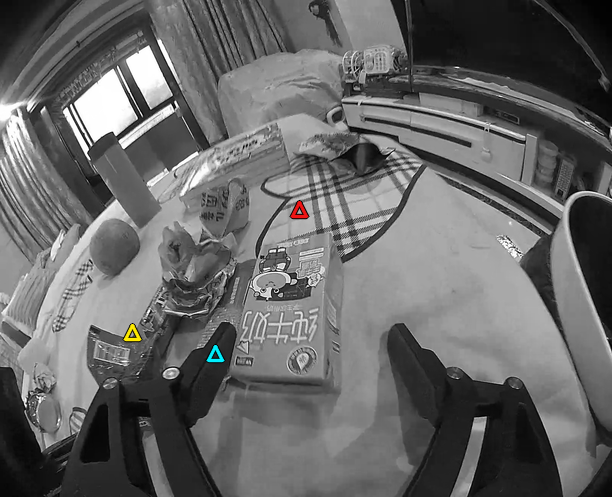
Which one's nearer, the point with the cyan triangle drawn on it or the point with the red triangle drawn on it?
The point with the cyan triangle drawn on it
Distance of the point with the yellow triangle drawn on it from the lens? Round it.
About 0.18 m
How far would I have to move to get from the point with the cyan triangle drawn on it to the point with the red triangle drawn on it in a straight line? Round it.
About 0.16 m
